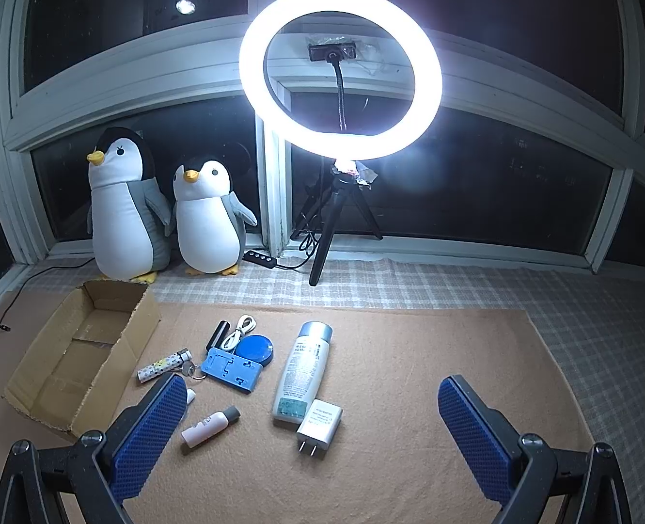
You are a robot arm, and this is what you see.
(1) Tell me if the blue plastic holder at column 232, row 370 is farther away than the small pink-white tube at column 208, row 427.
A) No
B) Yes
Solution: B) Yes
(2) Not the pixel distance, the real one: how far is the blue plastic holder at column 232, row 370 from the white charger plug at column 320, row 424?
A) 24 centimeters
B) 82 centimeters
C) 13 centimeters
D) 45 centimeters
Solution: C) 13 centimeters
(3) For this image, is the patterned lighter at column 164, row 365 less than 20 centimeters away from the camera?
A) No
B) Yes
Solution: A) No
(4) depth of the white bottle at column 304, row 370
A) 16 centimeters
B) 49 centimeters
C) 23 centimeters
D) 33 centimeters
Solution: D) 33 centimeters
